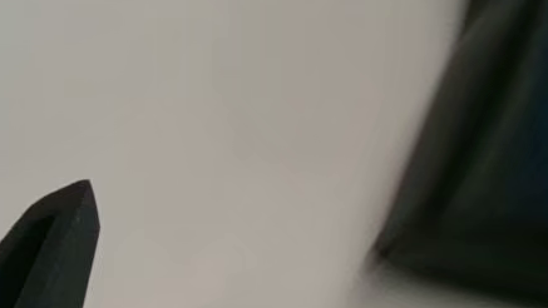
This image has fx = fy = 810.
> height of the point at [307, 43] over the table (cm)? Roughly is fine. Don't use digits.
Zero centimetres
